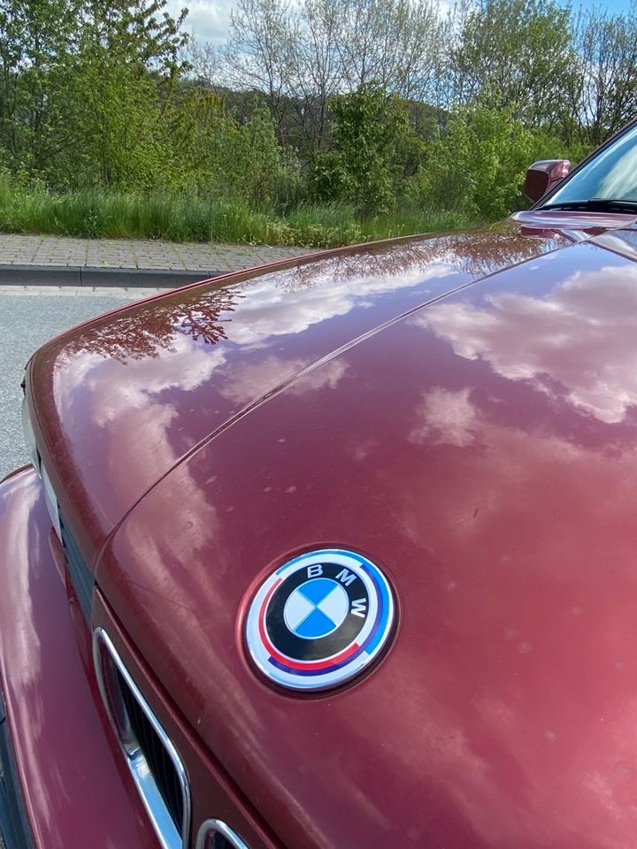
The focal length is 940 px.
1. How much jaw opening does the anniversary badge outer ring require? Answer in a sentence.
That'd be about 80 millimetres.
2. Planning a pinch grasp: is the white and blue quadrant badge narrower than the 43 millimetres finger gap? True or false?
false
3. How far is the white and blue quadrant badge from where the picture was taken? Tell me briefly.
494 millimetres.
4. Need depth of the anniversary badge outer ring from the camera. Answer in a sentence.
The camera is 479 millimetres from the anniversary badge outer ring.
